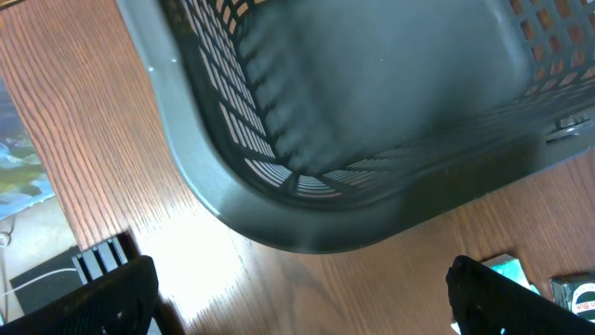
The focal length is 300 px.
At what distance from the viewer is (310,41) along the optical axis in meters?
0.410

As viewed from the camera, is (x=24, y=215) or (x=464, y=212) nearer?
(x=464, y=212)

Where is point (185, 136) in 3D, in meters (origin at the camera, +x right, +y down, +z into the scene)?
(-0.057, -0.016, 0.150)

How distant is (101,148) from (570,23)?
23.54 inches

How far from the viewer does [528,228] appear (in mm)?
415

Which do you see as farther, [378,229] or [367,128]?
[367,128]

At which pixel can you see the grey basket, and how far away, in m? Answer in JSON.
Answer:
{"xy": [373, 111], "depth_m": 0.408}

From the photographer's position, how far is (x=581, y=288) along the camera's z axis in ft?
1.256

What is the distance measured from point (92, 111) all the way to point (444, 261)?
1.698 feet

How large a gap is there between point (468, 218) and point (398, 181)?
315 mm

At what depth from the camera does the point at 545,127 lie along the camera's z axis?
0.167 m

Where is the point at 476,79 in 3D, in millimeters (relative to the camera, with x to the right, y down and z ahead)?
(246, -123, 417)

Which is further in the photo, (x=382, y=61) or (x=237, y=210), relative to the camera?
(x=382, y=61)

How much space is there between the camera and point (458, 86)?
0.415 metres

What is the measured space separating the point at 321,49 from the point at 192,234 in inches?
11.82

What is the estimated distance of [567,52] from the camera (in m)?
0.356

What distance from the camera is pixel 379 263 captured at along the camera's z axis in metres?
0.403

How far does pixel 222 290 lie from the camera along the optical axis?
1.284ft
